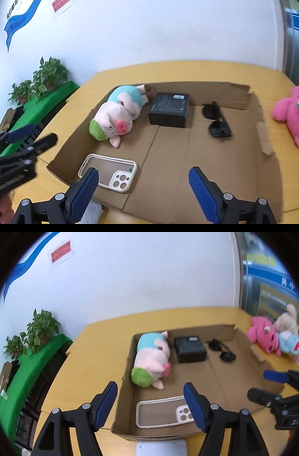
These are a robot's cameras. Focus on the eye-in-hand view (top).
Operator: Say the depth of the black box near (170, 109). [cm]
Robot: 33.3 cm.
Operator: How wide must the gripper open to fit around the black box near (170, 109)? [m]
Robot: 0.099 m.
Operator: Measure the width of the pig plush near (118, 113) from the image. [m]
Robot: 0.090 m.
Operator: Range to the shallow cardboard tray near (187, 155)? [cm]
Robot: 28.1 cm.
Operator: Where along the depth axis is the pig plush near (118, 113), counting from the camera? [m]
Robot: 0.317 m.
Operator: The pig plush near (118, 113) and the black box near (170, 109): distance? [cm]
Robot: 12.8 cm.
